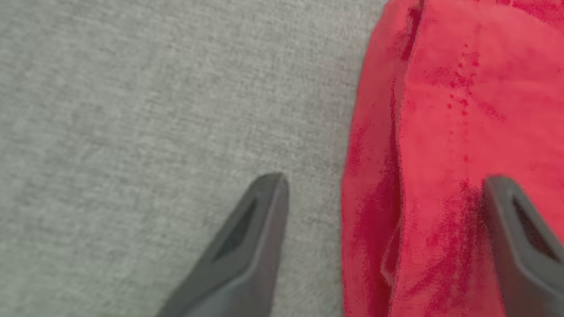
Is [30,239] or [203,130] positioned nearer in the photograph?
[30,239]

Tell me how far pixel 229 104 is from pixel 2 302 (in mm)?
60

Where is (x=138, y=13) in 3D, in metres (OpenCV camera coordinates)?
(-0.036, -0.037, 0.143)

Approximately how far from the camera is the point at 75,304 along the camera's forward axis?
99 millimetres

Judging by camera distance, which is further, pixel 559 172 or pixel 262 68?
pixel 262 68

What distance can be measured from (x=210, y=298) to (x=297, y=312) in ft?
0.100

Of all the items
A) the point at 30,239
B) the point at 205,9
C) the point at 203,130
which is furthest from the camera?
the point at 205,9

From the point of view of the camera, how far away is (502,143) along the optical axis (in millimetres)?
120

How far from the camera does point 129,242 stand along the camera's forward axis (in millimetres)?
107

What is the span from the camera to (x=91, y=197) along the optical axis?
0.364ft

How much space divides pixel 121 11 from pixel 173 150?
0.147 ft

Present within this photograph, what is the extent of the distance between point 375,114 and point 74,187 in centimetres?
6.7

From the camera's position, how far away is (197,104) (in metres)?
0.129

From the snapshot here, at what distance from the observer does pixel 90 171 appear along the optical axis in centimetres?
11.4

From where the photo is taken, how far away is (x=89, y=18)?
138 mm

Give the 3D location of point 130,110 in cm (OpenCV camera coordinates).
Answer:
(-3.3, -1.1, 12.4)

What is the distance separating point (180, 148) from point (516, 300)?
7.7cm

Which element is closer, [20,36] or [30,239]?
[30,239]

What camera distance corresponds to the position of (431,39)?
125 mm

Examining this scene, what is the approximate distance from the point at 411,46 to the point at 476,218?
2.02 inches

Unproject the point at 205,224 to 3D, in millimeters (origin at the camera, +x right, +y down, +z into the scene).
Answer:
(-15, 13, 112)

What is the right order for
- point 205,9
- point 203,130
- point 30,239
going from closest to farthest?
point 30,239 → point 203,130 → point 205,9

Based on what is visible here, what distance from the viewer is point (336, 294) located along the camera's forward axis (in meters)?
0.109
